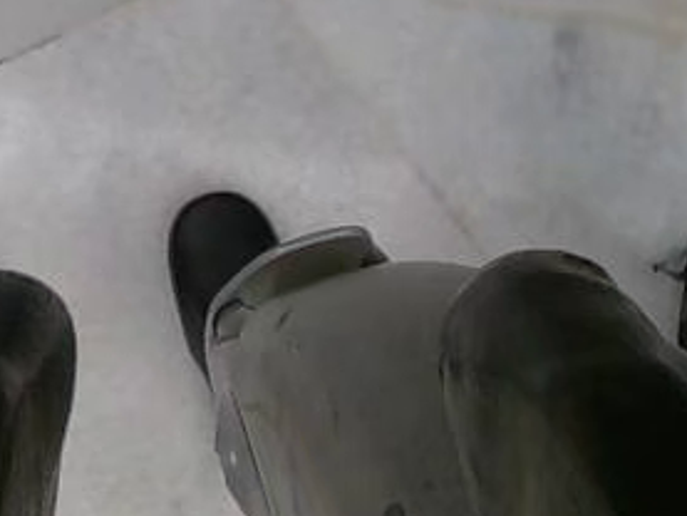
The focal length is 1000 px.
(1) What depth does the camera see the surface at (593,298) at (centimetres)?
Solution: 9.3
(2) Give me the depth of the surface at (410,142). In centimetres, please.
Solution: 60.1
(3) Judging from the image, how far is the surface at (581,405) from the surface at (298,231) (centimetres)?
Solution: 51.6
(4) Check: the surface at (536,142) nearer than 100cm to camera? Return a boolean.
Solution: true
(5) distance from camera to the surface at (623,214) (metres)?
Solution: 0.628
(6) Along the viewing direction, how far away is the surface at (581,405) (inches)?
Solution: 3.1
